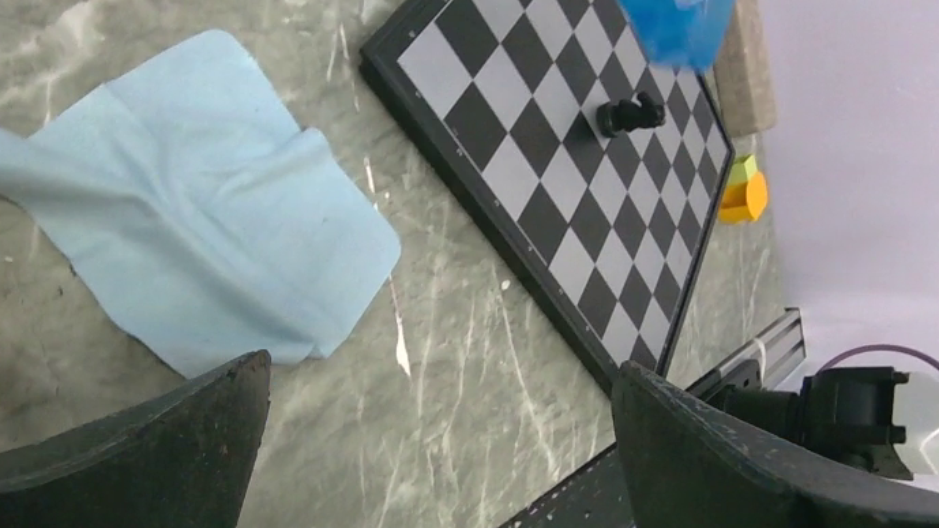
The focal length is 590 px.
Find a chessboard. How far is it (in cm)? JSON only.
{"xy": [506, 49], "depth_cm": 33.1}
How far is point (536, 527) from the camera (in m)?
0.360
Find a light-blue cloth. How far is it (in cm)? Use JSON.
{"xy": [229, 246], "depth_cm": 23.2}
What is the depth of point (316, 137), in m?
0.258
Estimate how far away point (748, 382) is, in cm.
59.7
